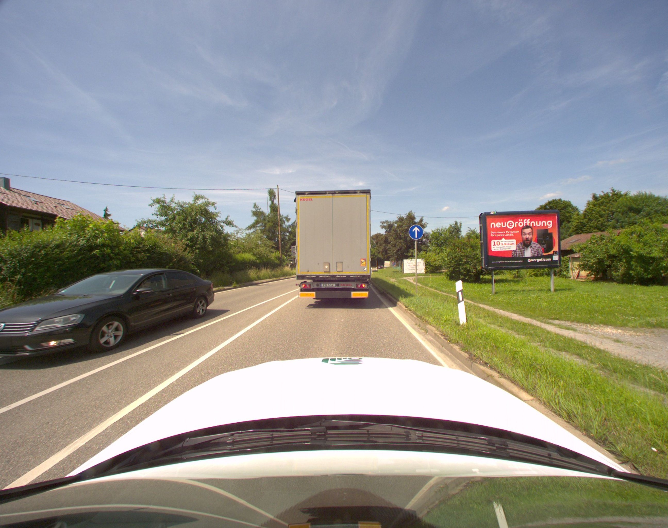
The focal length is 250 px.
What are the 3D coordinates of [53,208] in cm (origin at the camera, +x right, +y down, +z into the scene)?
(-2935, -543, 2573)

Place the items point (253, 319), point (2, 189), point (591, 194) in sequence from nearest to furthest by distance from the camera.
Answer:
point (253, 319) < point (2, 189) < point (591, 194)

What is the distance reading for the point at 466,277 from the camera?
59.4ft

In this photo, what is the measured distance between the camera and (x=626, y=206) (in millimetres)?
34287

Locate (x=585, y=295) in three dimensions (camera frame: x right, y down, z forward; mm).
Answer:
(10616, 1394, 10746)

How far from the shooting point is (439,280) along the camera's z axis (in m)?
20.9

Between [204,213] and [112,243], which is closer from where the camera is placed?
[112,243]

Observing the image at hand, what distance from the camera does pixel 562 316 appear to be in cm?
792

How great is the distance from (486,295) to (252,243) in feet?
70.3

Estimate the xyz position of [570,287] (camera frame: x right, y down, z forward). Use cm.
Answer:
(1303, 136, 1407)

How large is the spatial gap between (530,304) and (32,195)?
146 feet

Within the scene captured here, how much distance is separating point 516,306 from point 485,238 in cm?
399

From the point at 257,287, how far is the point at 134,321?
11.6 meters

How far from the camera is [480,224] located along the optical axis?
12515 millimetres

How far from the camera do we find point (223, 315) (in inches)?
301

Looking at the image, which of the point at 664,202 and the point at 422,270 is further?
the point at 664,202

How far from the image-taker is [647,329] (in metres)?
6.61

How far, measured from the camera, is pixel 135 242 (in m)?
10.7

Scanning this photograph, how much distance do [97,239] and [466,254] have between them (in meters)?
19.9

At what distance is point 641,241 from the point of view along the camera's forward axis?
1293cm

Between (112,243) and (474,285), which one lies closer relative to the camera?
(112,243)

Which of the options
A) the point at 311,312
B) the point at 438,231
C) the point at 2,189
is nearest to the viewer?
the point at 311,312

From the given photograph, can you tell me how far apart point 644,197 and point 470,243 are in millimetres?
35375
